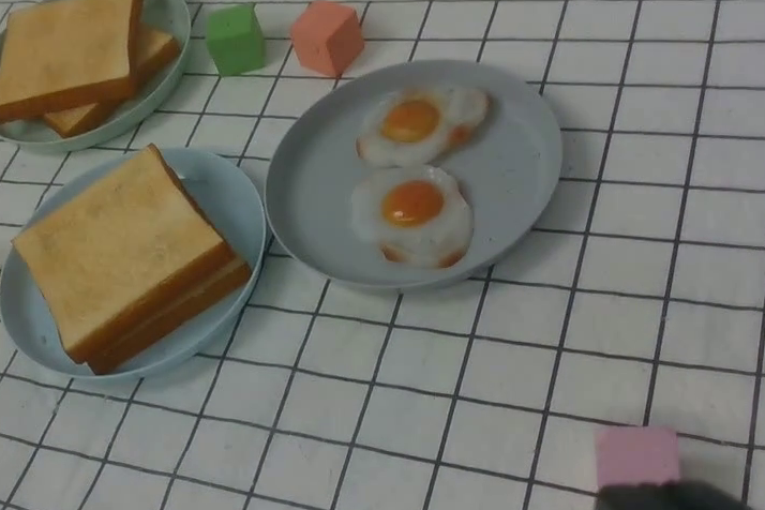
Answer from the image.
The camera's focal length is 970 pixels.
Ignore everything else; how wide is the pink cube located at 328,33? Roughly is fine.
Answer:
0.05 m
